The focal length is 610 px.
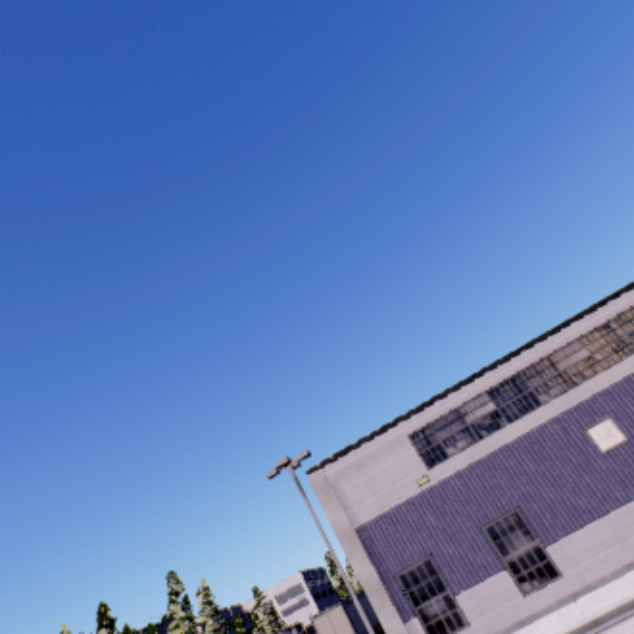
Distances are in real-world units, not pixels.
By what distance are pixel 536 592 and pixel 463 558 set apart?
8.03 ft

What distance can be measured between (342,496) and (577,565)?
8.12 m

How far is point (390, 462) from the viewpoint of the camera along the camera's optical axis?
78.6 feet

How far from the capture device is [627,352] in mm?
23501

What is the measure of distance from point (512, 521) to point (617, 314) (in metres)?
8.54

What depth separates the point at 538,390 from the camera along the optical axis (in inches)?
935

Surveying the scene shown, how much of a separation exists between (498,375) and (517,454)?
2.95 metres

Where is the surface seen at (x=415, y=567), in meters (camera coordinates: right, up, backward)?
(3.41, -9.05, -22.72)

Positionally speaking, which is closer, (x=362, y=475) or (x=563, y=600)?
(x=563, y=600)

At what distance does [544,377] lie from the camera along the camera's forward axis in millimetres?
23856

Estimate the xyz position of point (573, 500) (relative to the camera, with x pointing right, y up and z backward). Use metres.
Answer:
(8.64, -6.33, -22.18)

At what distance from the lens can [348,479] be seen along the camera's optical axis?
79.0 ft

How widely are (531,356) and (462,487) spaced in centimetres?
555

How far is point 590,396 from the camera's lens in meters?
23.2

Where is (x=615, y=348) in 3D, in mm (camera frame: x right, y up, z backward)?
(10720, -1184, -23639)

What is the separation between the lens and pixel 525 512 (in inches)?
881

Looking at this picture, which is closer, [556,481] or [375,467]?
[556,481]

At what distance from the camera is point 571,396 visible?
23296 mm

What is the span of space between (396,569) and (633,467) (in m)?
8.81

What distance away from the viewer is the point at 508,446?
76.2 ft
